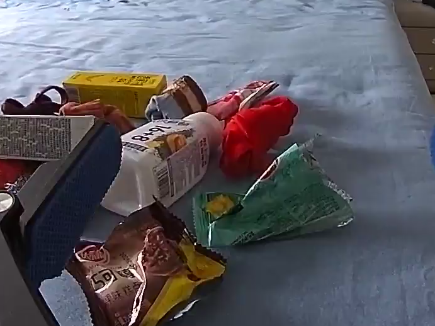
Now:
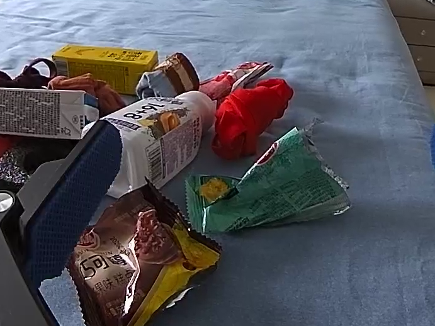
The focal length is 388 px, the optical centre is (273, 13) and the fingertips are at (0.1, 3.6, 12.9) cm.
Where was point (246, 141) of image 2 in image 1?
[252, 158]
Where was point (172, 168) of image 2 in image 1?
[180, 187]
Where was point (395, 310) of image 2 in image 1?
[397, 317]
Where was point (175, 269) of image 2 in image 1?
[180, 279]
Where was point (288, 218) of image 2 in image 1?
[292, 231]
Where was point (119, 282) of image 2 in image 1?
[126, 293]
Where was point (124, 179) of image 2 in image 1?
[134, 198]
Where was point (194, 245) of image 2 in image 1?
[200, 258]
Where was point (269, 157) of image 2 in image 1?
[271, 172]
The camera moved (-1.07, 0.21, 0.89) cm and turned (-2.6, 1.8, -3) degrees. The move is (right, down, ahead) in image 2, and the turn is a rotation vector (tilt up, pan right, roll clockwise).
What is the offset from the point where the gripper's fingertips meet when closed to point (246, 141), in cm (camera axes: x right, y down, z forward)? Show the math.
In image 1: (252, 158)
Lens distortion: small
With the camera's turn undone = (252, 158) rotated by (2.6, -1.8, 3) degrees = (233, 137)
Parallax in x = 233 - 246 = -13 px
Pixels from centre = 233 - 273 = -40 px
Depth = (focal length * move right - pixels from centre * move ahead) / parallax = (388 * (-1.07) - (-40) * 0.89) / (-13) = (-415.16 - (-35.6)) / (-13) = -379.56 / (-13) = 29.2 cm
Right of the camera ~ -2.1 cm
Down from the camera ~ 10.0 cm
Offset = (right, down, depth) - fingertips = (-2.1, 10.0, 29.2) - (0.1, 3.6, 12.9) = (-2.2, 6.4, 16.3) cm
Is that point where the fingertips would close? no
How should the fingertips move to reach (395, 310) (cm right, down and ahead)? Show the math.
In image 1: (397, 317)
Lens distortion: too large to triangulate
Depth by eye ~ 14.8 cm
Right of the camera ~ 6.2 cm
Down from the camera ~ 15.2 cm
Offset = (right, down, depth) - fingertips = (6.2, 15.2, 14.8) - (0.1, 3.6, 12.9) = (6.1, 11.6, 1.9) cm
Is that point where the fingertips would close? no
